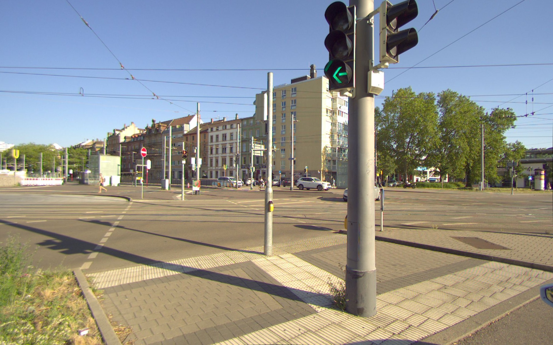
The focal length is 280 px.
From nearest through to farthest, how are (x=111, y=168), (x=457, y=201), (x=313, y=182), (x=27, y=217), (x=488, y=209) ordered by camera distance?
1. (x=27, y=217)
2. (x=488, y=209)
3. (x=457, y=201)
4. (x=313, y=182)
5. (x=111, y=168)

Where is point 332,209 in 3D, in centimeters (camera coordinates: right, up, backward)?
(249, -157, -1308)

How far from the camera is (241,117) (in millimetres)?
75665

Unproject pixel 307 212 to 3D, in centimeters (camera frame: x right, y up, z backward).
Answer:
(123, -155, -1198)

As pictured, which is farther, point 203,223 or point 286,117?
point 286,117

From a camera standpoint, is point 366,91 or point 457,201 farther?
point 457,201

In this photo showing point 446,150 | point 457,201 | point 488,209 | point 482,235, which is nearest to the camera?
point 482,235

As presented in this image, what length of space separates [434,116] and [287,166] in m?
32.3

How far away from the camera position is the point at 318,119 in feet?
201

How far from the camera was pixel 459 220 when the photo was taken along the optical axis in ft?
33.5

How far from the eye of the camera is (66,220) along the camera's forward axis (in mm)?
9169

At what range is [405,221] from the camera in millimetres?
9753

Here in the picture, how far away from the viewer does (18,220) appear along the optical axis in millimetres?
8895

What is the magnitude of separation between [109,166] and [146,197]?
27.9 meters

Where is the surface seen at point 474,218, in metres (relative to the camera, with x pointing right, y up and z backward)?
(7.52, -1.60, -10.89)

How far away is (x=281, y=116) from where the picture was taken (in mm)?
67657

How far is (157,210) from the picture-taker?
11858 millimetres

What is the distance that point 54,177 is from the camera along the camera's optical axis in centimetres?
4287

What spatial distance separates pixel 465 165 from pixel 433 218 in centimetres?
6651

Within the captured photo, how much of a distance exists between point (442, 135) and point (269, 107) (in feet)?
231

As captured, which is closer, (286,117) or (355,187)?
(355,187)

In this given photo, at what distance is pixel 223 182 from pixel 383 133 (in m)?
34.1

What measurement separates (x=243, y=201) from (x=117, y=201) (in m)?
6.98
